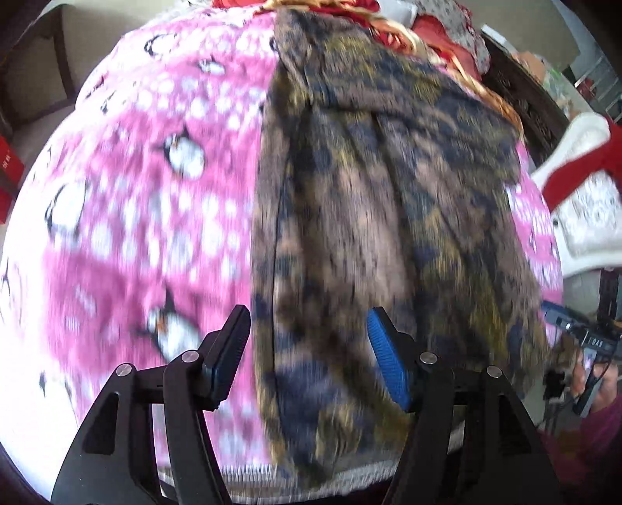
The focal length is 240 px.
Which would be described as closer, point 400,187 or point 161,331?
point 161,331

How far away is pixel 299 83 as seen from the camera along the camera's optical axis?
0.217 meters

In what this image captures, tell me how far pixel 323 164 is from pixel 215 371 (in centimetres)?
18.3

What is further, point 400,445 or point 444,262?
point 444,262

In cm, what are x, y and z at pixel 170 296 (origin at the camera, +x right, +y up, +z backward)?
(-8.9, -2.7, -13.6)

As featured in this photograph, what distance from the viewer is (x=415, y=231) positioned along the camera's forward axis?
0.199 m

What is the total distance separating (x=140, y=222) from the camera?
0.139 metres

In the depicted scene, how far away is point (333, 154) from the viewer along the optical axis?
204mm

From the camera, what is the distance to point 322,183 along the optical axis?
195 mm

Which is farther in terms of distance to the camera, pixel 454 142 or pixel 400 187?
pixel 454 142

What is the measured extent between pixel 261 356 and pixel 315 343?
0.035 m

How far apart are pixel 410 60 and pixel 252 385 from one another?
48.5cm

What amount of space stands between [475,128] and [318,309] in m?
0.375

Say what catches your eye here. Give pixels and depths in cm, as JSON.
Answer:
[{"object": "bed", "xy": [128, 202], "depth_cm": 13.7}]

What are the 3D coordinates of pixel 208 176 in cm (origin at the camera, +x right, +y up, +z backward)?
(-7.7, 6.1, -16.9)

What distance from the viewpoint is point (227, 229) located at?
162mm

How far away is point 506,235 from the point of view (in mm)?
253

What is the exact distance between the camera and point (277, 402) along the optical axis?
129 millimetres
